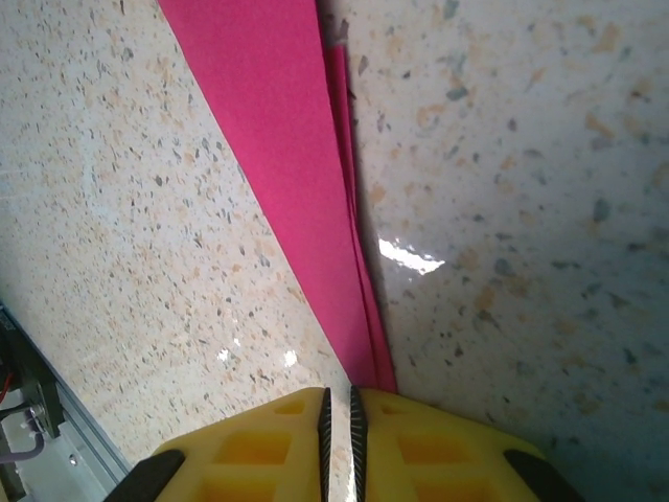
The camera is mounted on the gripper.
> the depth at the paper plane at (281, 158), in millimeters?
88
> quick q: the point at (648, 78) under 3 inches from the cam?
yes
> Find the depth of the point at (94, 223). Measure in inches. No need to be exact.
7
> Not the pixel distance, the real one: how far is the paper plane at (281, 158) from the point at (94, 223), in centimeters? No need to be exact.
12
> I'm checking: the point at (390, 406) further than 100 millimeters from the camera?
no
